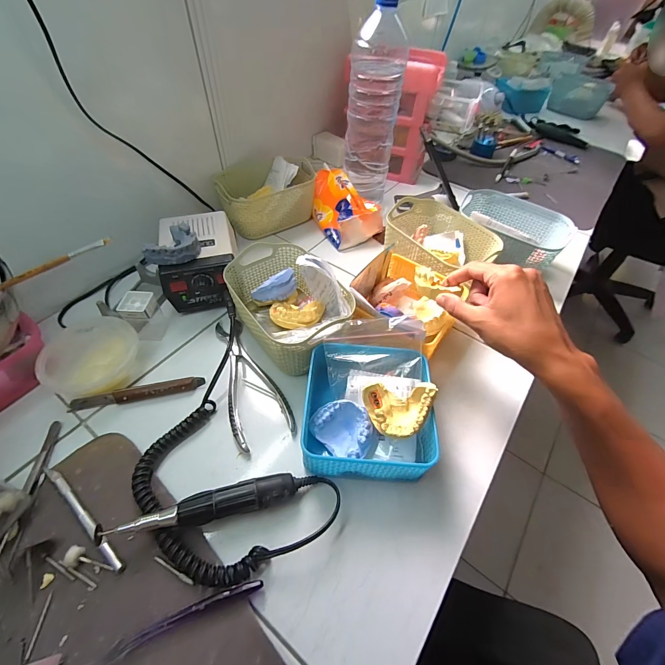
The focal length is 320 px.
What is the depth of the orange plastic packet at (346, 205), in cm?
60.4
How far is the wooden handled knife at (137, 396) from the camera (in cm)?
38.9
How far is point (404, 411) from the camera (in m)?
0.318
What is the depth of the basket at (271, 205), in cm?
59.5
